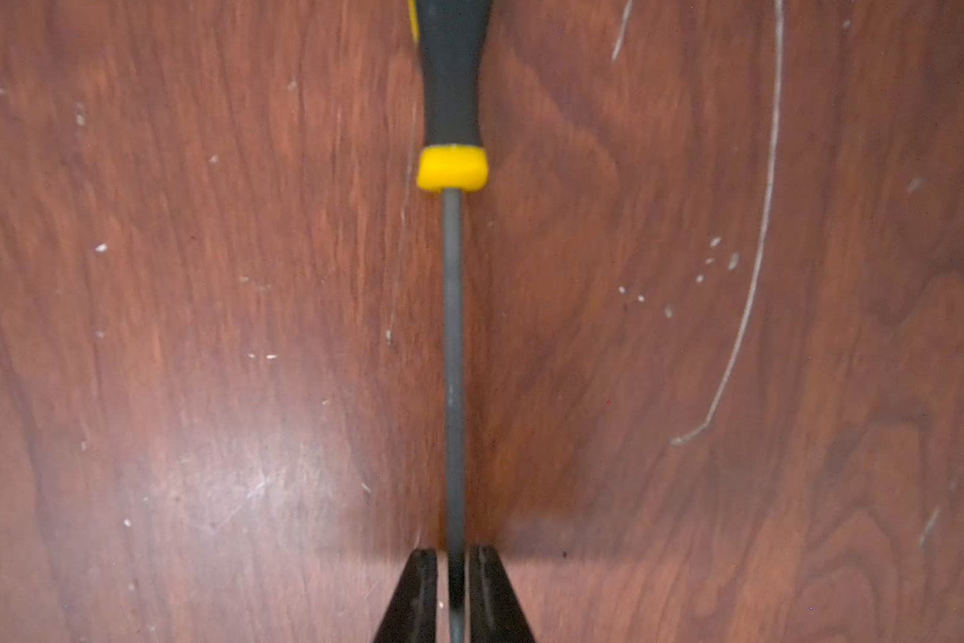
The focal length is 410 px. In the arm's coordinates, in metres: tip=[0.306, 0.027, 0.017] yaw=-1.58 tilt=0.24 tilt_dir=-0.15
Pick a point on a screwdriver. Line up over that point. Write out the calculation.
Screwdriver: at (457, 173)
Where the gripper would land: (458, 550)
Gap right in the picture ≈ -0.001 m
Gap up in the picture ≈ 0.082 m
Picture right, in the arm's axes = (cos(yaw), sin(yaw)) = (cos(-1.58), sin(-1.58)) = (-0.009, -1.000)
Picture up, in the arm's axes = (-sin(yaw), cos(yaw)) = (1.000, -0.009)
Move = gap right * picture right + gap up * picture up = -0.001 * (-0.009, -1.000) + 0.082 * (1.000, -0.009) = (0.082, 0.000) m
New position = tip + move = (0.306, 0.027) + (0.082, 0.000) = (0.388, 0.027) m
Length of the move = sqrt(0.082^2 + 0.000^2) = 0.082 m
Lined up before the move (within 0.02 m)? 0.082 >= 0.02, so no
